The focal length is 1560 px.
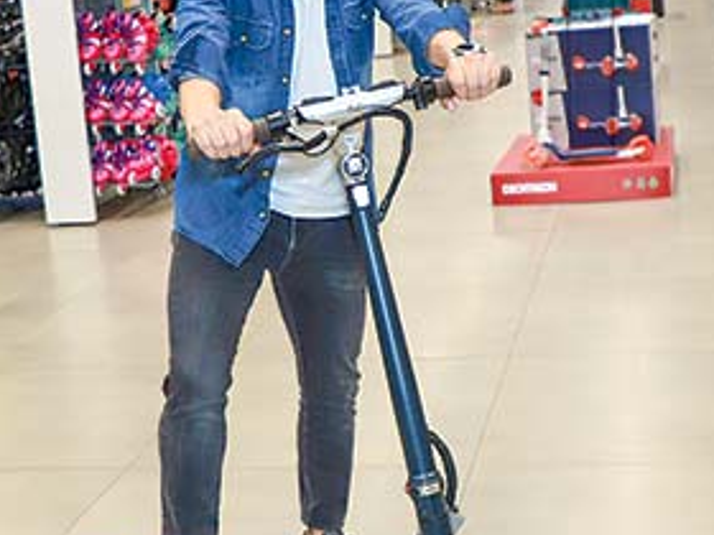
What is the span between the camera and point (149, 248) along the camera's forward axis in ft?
23.4

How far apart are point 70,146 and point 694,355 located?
3990mm

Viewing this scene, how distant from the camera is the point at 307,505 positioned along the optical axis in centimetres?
319

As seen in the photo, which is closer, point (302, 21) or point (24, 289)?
point (302, 21)

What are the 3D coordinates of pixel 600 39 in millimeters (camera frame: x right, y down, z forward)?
(1166, -1095, 7516)

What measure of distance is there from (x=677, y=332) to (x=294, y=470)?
161 cm

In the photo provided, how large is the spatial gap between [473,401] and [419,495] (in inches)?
80.2

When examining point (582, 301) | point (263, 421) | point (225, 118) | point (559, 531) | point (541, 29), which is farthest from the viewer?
point (541, 29)

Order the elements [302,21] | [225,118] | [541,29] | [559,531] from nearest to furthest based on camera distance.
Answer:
[225,118] < [302,21] < [559,531] < [541,29]

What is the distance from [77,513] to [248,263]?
131cm

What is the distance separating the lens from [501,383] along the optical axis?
4.68 m

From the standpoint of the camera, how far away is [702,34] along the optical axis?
1534 cm

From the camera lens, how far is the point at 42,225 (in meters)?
8.01

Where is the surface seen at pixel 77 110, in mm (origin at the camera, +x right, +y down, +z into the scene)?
(-1410, -792, 7799)

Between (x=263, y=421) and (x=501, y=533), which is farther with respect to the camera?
(x=263, y=421)

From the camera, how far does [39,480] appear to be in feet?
13.5

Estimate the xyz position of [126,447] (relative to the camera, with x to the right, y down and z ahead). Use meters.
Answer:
(-0.64, 0.50, 4.34)

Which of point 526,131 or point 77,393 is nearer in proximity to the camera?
point 77,393

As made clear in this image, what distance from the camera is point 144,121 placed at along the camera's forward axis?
317 inches

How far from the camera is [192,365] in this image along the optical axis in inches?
110

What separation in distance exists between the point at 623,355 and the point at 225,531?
1.69 metres

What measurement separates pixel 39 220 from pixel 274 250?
5573mm

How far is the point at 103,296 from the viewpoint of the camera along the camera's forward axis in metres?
6.21
